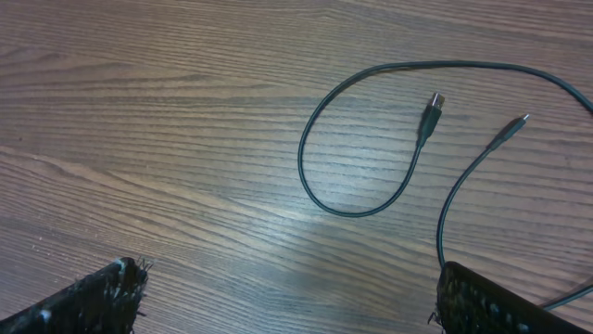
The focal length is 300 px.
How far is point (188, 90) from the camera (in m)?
0.32
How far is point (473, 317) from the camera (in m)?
0.08
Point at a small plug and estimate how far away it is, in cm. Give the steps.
Pixel: (513, 126)
Opposite edges: (490, 149), (525, 114)
Size in the image = sqrt((525 - 490)^2 + (149 - 114)^2) = 49 px
Physical size: about 4.4 cm
Depth = focal length * physical size / size in the image = 300 * 4.4 / 49 = 26.9 cm
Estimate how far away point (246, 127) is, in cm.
30.4
